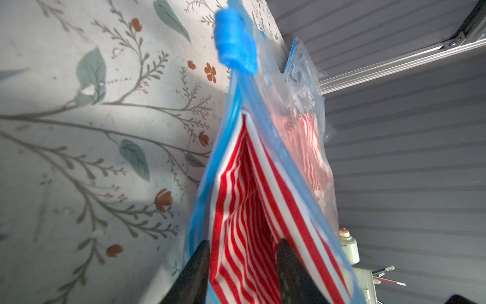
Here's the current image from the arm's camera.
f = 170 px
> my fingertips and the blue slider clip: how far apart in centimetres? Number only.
9.8
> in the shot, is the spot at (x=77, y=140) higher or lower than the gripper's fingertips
higher
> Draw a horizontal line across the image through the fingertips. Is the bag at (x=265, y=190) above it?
yes
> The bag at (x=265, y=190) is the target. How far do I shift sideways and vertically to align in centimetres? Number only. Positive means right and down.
(1.2, -3.1)
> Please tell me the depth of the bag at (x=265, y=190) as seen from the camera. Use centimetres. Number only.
8.9
